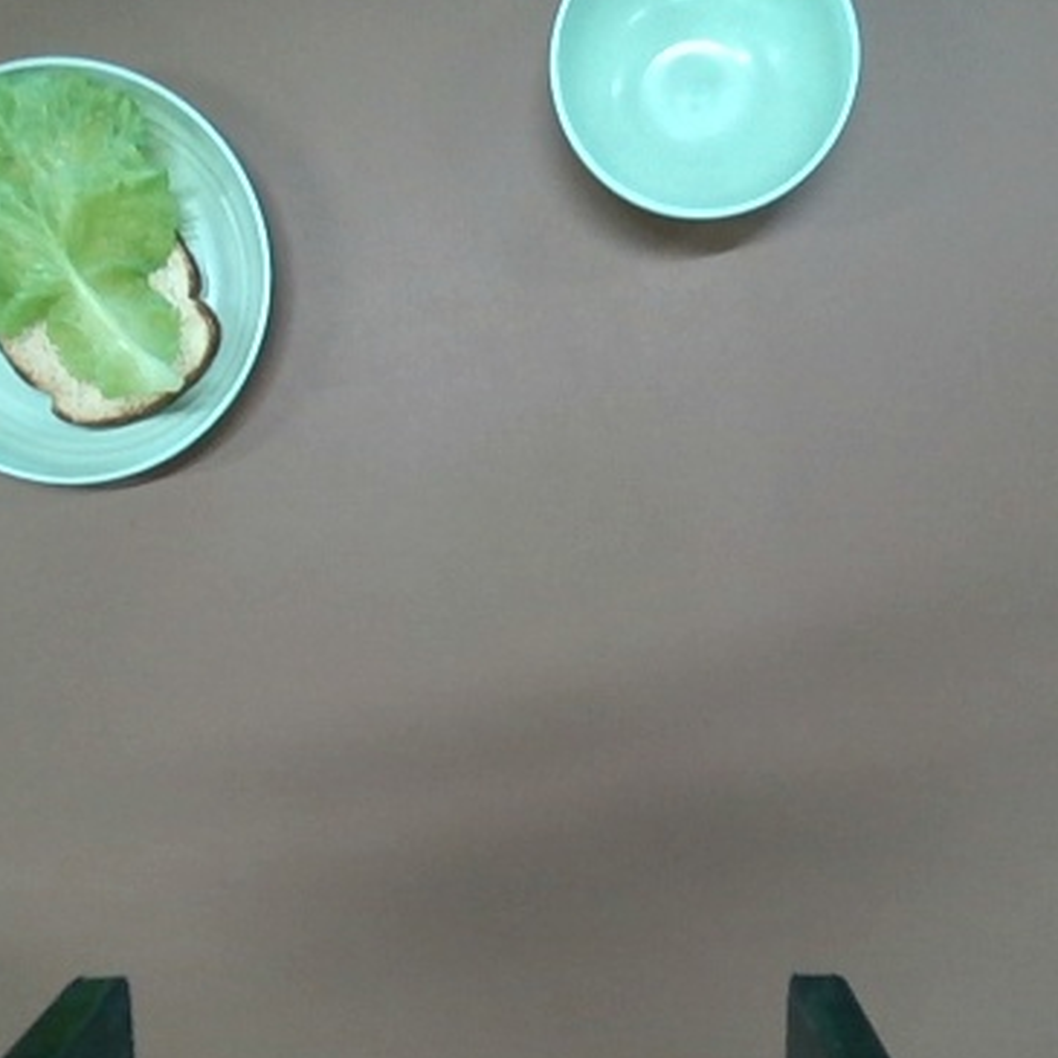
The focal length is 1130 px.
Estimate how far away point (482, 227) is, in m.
0.549
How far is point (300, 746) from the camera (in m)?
0.578
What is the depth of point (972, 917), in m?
0.579
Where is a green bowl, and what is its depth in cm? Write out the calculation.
Location: (708, 30)
Endpoints: (552, 59), (859, 59)
Size in pixels = 859 − 552 = 307 px
Real size ≈ 13.4 cm
Depth = focal length × real size ÷ size in pixels = 1130 × 13.4 ÷ 307 = 49.3 cm
